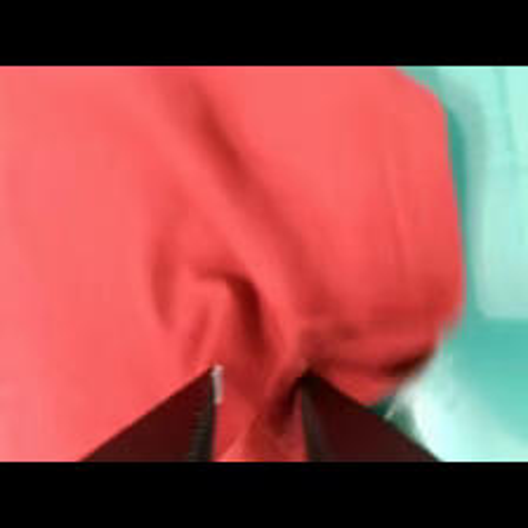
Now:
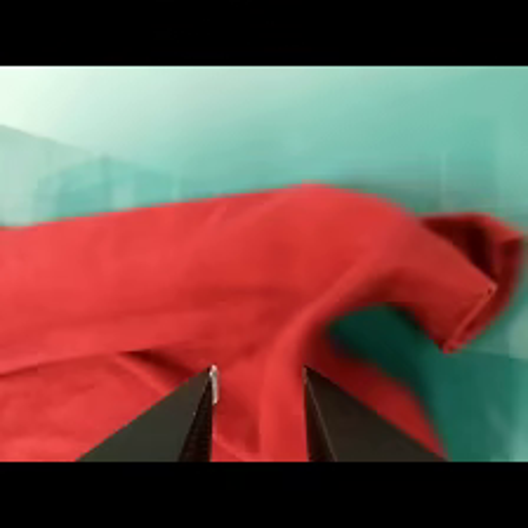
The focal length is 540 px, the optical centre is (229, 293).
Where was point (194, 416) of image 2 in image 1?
on the gripper
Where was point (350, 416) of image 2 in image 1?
on the gripper
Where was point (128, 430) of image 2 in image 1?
on the gripper
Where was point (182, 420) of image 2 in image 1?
on the gripper
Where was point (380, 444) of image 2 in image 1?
on the gripper
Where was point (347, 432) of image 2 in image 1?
on the gripper
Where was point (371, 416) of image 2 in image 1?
on the gripper
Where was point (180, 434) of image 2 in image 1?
on the gripper
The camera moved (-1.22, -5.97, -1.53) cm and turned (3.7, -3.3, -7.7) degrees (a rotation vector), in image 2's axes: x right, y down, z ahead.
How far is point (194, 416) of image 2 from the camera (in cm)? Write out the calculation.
Match in image 1: it moves with the camera, so can't triangulate
Estimated depth ~ 13.2 cm
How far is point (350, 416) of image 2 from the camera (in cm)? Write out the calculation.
Match in image 1: it moves with the camera, so can't triangulate
Estimated depth ~ 12.4 cm
